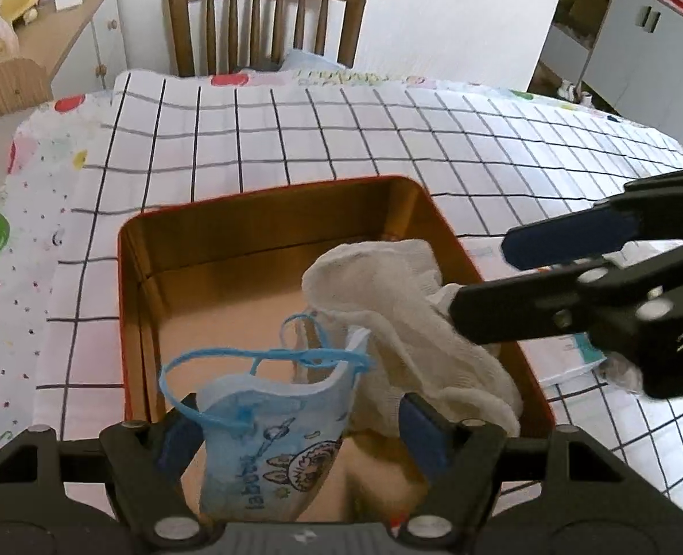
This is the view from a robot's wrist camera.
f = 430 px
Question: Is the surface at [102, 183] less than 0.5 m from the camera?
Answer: Yep.

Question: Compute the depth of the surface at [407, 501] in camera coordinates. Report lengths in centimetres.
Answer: I'd say 20.1 cm.

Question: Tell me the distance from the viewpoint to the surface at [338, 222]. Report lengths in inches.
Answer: The surface at [338, 222] sits about 11.0 in away.

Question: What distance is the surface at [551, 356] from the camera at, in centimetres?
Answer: Maybe 24.5 cm.

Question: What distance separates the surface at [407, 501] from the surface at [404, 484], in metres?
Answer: Estimated: 0.010 m.

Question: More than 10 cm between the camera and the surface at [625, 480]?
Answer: Nope.

